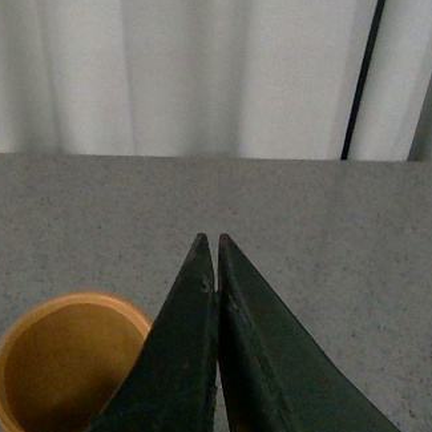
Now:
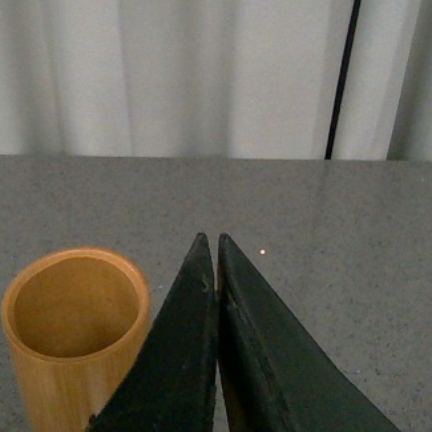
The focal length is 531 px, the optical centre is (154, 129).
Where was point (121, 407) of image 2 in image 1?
on the gripper
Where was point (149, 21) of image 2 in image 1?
[155, 11]
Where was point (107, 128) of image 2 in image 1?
[107, 126]
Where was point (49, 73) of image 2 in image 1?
[44, 65]
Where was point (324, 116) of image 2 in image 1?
[343, 114]
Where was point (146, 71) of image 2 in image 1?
[151, 65]
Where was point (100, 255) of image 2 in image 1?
[106, 302]
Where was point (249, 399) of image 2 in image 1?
on the gripper
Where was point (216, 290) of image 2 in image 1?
on the gripper
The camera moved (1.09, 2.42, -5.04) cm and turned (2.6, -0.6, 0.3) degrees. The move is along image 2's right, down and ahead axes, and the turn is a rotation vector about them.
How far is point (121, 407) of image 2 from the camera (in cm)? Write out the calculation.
Match in image 1: it moves with the camera, so can't triangulate
Estimated depth ≈ 6.0 cm
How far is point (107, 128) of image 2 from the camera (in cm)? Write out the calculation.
Match in image 1: (107, 126)
Lens distortion: small
With the camera's turn undone = (107, 126) rotated by (-2.6, 0.6, -0.3) degrees = (113, 150)
Parallax in y = 150 − 128 = 22 px
Pixels from centre = 150 − 129 = 21 px
Depth = (focal length × move down − pixels from centre × move ahead) / parallax = (531 × 2.42 − 21 × (-5.04)) / 22 = (1285.02 − (-105.84)) / 22 = 1390.86 / 22 = 63.2 cm
